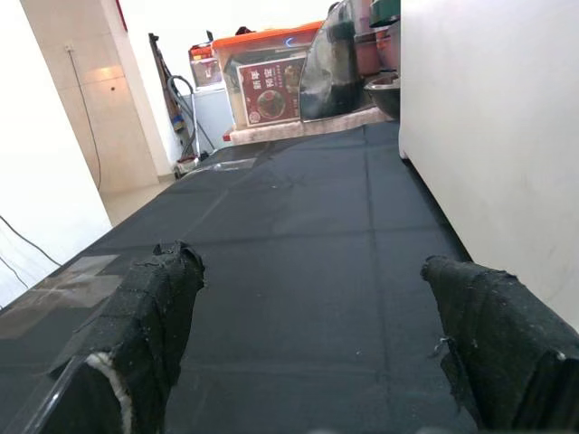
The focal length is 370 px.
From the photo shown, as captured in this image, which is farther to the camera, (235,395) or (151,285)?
(235,395)

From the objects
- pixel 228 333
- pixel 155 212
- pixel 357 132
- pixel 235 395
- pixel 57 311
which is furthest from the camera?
pixel 357 132

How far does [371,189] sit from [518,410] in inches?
16.41

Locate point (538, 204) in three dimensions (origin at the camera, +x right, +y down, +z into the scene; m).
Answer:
(0.119, -0.007, 0.180)

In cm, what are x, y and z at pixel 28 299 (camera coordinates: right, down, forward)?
(-26.6, 8.1, 36.6)

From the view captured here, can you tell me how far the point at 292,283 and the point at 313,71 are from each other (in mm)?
806

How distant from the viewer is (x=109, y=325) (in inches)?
2.50

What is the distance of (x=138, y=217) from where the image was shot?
20.97 inches

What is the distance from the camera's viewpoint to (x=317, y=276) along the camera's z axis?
0.32 metres

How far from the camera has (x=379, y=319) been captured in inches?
10.03

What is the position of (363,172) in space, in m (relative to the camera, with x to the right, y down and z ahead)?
(0.100, -0.067, 0.537)

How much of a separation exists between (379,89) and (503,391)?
780mm

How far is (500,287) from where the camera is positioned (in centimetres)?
7.4

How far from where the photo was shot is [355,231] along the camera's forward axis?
0.38 metres

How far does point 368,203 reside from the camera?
43.4cm

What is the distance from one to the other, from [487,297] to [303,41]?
39.61 inches

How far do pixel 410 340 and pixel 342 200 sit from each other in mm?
247

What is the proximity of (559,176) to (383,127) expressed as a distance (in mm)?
613

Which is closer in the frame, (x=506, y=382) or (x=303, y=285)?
(x=506, y=382)

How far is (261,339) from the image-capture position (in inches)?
10.13

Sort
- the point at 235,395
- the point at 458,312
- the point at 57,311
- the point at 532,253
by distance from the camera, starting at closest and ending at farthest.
the point at 458,312 → the point at 532,253 → the point at 235,395 → the point at 57,311

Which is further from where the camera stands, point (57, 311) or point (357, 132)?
point (357, 132)

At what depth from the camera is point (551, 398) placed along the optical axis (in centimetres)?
6.1
